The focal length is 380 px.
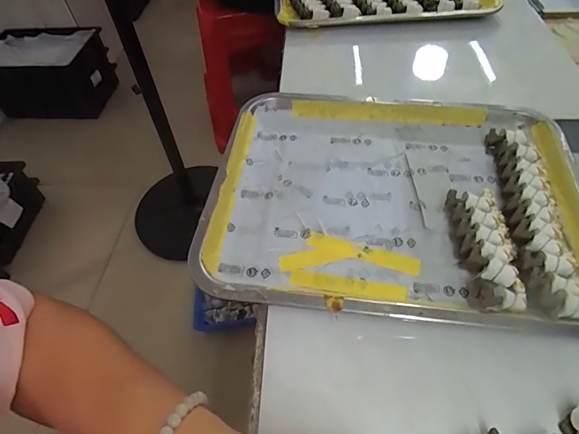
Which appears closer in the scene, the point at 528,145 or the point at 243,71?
the point at 528,145

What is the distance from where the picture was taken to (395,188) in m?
0.39

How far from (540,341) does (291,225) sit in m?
0.22

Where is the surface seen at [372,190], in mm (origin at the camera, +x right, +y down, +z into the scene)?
(84, -27, 384)

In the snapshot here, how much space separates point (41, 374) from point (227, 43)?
126.7 cm

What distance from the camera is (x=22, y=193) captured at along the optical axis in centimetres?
136.8

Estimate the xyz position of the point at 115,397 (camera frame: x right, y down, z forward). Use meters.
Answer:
(-0.113, 0.117, 0.264)

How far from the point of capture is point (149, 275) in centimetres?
123.5

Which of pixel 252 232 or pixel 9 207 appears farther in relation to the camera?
pixel 9 207

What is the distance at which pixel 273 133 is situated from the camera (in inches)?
17.39

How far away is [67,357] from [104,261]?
111.0 cm

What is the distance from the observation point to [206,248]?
1.118 feet

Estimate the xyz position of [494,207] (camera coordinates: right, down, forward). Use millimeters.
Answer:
(193, -9, 351)

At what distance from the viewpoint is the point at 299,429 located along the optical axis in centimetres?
27.7

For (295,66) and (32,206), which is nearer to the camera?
(295,66)

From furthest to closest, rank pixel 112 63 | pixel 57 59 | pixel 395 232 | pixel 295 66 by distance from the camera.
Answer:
pixel 112 63
pixel 57 59
pixel 295 66
pixel 395 232

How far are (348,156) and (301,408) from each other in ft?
0.80

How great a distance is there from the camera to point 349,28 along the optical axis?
0.57m

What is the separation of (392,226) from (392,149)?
10.1 centimetres

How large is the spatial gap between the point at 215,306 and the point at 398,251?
888mm

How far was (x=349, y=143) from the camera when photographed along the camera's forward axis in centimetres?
42.1

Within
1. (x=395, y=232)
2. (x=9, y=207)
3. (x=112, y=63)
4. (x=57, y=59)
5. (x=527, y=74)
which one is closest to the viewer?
(x=395, y=232)

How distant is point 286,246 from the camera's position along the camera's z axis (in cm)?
35.3
